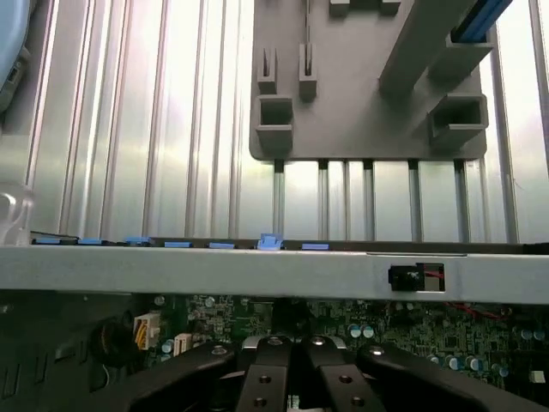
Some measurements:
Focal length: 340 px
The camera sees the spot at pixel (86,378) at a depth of 20.9 cm.
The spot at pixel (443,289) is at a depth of 11.9 cm.
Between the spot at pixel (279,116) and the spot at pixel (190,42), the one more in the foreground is the spot at pixel (279,116).
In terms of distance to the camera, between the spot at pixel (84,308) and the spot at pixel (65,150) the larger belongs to the spot at pixel (65,150).
